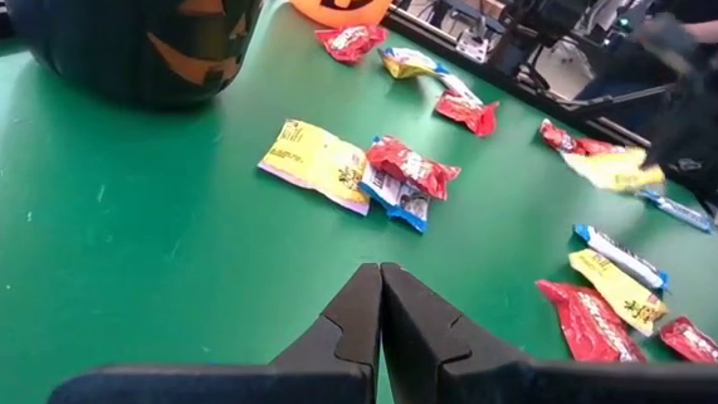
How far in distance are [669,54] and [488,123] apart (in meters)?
0.182

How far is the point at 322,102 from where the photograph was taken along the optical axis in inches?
15.46

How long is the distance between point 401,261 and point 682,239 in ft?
1.390

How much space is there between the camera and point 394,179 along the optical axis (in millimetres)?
317

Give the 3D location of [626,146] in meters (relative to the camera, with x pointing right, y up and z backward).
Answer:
(0.429, 0.089, -0.665)

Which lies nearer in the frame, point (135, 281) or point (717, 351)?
point (135, 281)

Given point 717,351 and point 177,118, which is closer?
point 177,118

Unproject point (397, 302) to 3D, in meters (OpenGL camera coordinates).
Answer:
(0.008, -0.020, -0.082)

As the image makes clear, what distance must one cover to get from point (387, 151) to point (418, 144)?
0.287 ft

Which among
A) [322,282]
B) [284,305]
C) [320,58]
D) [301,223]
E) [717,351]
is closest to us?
[284,305]

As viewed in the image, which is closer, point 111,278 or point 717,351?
point 111,278

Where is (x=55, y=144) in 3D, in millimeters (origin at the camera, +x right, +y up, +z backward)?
(-174, 33, -227)

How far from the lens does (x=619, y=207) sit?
1.612ft

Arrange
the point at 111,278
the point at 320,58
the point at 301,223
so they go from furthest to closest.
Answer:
the point at 320,58
the point at 301,223
the point at 111,278

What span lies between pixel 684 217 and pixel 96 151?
0.661 meters

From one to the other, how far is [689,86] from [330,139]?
303 mm

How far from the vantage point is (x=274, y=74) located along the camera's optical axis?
1.303 feet

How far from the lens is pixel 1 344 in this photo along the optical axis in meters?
0.147

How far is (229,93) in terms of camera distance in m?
0.339

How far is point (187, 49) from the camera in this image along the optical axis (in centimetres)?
24.6

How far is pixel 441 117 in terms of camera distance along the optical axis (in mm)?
483

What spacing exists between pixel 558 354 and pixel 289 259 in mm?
184

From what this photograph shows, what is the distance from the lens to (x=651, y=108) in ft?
2.044
